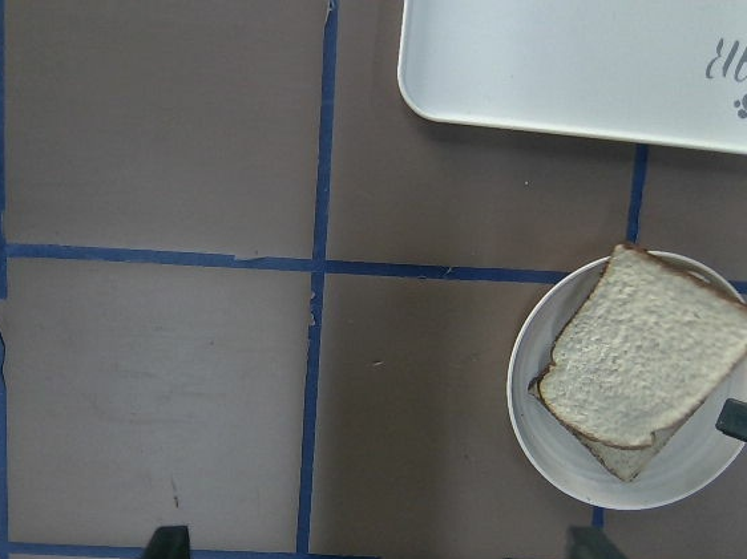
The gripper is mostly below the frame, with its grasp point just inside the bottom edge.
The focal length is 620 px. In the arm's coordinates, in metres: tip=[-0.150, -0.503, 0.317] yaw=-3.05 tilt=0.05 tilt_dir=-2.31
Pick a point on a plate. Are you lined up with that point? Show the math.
Plate: pixel (698, 452)
Where the gripper would land: (329, 360)
Offset right in the picture ~ 0.294 m
Offset up in the picture ~ -0.082 m
Picture right, in the arm's axes = (cos(yaw), sin(yaw)) = (cos(-3.05), sin(-3.05)) = (-0.996, -0.091)
Picture up, in the arm's axes = (-sin(yaw), cos(yaw)) = (0.091, -0.996)
Move = offset right * picture right + offset up * picture up = 0.294 * (-0.996, -0.091) + (-0.082) * (0.091, -0.996) = (-0.300, 0.055) m
New position = tip + move = (-0.150, -0.503) + (-0.300, 0.055) = (-0.450, -0.448) m
Distance to move = sqrt((-0.300)**2 + 0.055**2) = 0.305 m
Lined up (within 0.02 m)? 0.305 >= 0.02, so no
